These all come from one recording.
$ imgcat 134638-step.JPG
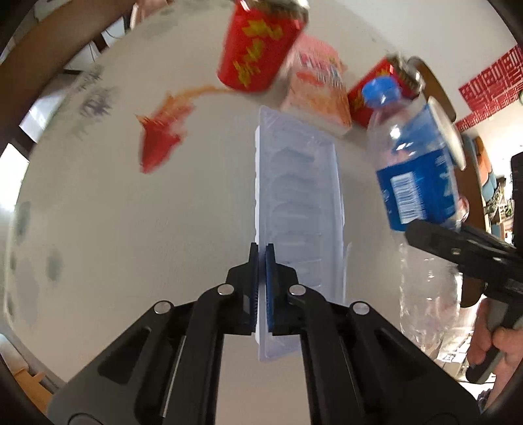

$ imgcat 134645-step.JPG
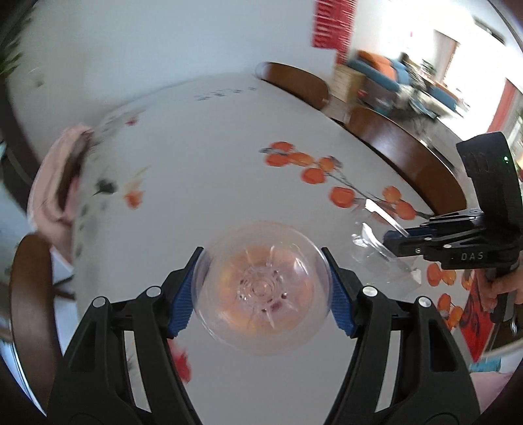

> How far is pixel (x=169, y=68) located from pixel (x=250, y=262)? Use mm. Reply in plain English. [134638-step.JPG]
~209 mm
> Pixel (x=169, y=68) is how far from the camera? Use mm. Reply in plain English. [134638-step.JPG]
About 162 mm from the camera.
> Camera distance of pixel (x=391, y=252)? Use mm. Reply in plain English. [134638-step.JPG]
I'd say 200 mm.
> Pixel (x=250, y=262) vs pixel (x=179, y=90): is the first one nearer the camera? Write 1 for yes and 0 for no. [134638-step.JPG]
1
